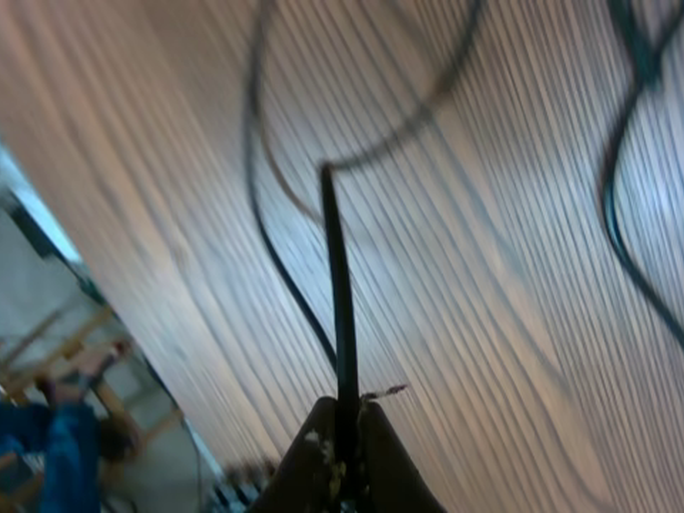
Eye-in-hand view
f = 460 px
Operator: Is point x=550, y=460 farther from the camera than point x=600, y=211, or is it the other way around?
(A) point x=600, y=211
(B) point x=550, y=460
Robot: B
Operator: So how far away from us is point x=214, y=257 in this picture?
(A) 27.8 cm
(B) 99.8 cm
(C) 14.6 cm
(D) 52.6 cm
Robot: A
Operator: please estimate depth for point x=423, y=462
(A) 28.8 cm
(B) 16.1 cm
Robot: A
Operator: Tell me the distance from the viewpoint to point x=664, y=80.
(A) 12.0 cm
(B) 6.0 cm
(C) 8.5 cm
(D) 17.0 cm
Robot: D
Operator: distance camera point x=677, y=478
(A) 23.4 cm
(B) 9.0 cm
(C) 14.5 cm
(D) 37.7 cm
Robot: A
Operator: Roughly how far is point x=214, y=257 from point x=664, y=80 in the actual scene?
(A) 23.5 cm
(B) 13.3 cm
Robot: A
